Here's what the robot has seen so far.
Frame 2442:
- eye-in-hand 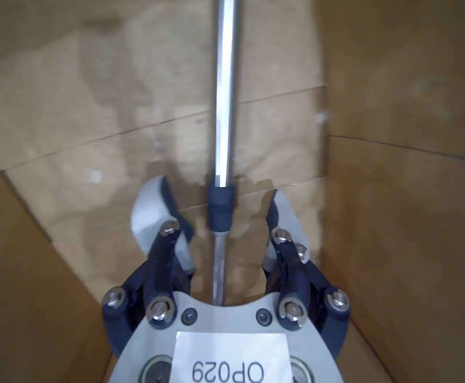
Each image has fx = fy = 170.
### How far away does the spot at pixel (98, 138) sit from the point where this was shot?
17.5 in.

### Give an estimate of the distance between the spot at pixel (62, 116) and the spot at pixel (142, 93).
8.6 in.

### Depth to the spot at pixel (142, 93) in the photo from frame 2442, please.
16.2 in.

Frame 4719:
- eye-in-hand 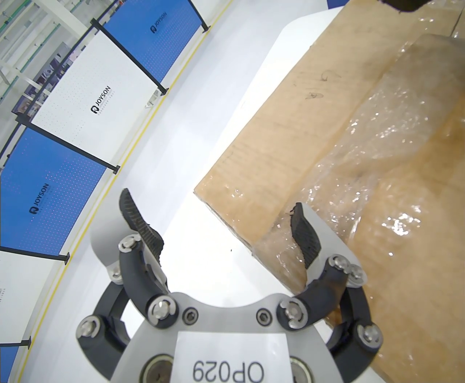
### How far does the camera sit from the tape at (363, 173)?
3.8 in.

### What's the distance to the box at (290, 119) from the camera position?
5.4 in.

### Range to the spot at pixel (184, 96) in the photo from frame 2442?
16.6 in.

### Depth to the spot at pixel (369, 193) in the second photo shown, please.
3.6 in.

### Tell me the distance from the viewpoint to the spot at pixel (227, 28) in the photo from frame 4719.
94.7 in.

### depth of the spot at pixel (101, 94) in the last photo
82.1 in.

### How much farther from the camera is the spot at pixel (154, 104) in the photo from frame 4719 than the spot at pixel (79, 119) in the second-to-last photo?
85.7 in.

